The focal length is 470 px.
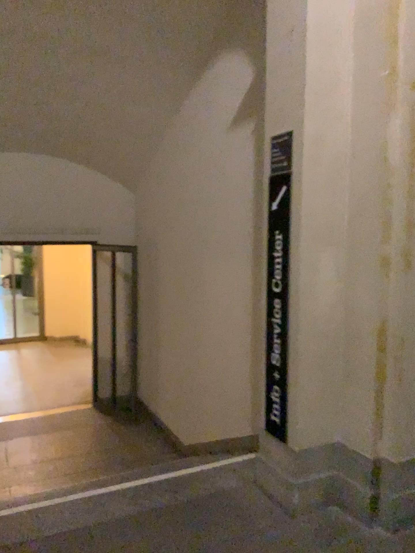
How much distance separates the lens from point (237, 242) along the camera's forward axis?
3.73 meters

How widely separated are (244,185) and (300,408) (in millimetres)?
1800

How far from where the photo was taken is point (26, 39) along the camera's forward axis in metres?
4.09

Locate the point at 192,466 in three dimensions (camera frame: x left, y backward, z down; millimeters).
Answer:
(103, -3008, 1238)

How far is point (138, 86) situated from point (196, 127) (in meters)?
0.79

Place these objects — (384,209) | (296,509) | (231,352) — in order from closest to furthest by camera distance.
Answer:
1. (384,209)
2. (296,509)
3. (231,352)

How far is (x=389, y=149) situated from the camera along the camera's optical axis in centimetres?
230

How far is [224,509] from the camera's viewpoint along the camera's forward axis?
2.58 m

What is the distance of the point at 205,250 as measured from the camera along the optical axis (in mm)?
4285

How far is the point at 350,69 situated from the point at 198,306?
2574 mm

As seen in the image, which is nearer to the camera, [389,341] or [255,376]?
[389,341]

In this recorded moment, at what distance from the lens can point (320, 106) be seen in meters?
2.42

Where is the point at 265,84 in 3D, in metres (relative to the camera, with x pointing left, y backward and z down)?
(-0.34, -2.73, -1.12)

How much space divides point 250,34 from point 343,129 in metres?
1.42

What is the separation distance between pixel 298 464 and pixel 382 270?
1.17m

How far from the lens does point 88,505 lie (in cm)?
262

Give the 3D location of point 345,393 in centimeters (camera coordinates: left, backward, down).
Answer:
(-76, -256, 65)

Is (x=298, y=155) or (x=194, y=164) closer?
(x=298, y=155)

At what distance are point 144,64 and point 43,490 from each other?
12.4ft

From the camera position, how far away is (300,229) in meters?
2.44

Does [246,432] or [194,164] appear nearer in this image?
[246,432]

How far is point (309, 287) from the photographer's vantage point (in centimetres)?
249

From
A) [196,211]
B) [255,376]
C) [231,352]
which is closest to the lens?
[255,376]
